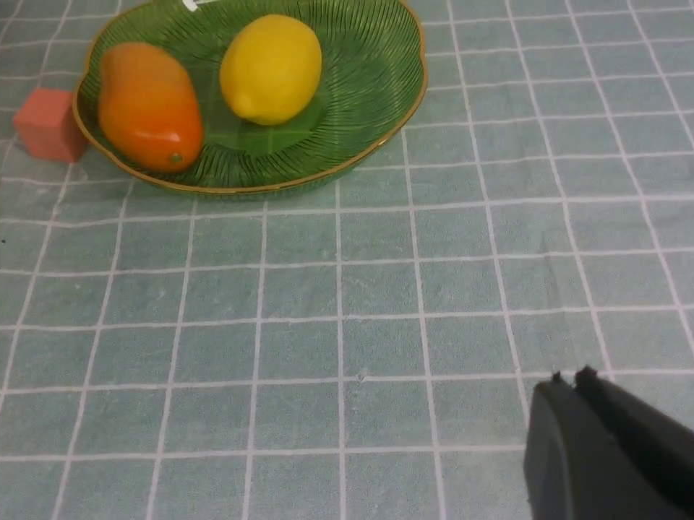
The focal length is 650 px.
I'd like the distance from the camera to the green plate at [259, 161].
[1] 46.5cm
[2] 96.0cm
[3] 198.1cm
1
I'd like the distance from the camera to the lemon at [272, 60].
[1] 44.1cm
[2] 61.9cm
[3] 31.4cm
1
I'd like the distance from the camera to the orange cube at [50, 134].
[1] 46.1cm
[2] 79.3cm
1
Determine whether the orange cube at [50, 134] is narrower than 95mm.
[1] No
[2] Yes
2
